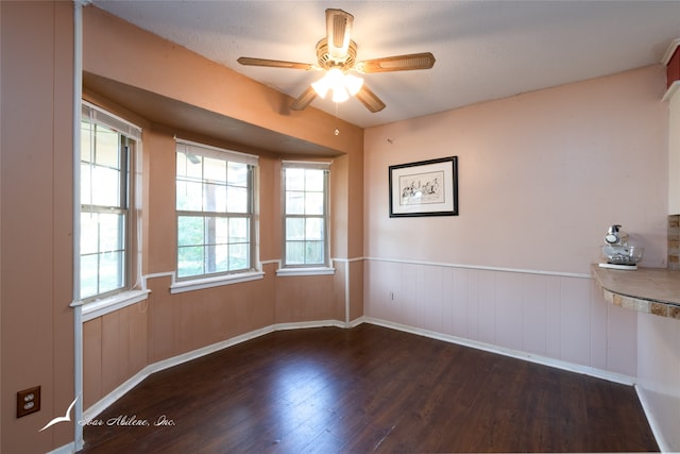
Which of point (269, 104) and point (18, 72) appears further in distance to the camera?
point (269, 104)

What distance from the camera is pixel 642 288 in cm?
140

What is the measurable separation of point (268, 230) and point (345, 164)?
1.25 m

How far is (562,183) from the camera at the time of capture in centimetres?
258

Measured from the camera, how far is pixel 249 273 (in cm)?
326

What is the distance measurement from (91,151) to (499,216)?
11.3 feet

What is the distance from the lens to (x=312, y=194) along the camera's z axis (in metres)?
3.72

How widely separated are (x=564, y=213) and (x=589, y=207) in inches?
6.7

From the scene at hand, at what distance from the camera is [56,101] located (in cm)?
156

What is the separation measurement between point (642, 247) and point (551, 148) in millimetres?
1036

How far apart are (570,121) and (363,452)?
3.03 meters

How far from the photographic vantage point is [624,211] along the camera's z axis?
2336 millimetres

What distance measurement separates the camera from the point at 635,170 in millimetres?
2299

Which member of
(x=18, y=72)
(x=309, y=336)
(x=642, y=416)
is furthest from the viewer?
(x=309, y=336)

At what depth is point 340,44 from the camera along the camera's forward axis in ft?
5.35

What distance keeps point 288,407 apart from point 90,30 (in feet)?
8.69

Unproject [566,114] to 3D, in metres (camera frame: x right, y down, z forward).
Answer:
(2.00, -0.99, 2.56)

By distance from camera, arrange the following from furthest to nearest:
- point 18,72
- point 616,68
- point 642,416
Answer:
point 616,68 > point 642,416 > point 18,72

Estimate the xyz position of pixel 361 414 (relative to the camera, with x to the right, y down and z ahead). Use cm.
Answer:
(15, 126, 196)

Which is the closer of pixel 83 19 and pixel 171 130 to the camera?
pixel 83 19

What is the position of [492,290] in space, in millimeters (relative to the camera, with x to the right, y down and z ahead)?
(1549, 647, 2955)

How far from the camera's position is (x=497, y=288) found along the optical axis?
2924 millimetres

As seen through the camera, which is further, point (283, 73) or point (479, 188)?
point (479, 188)
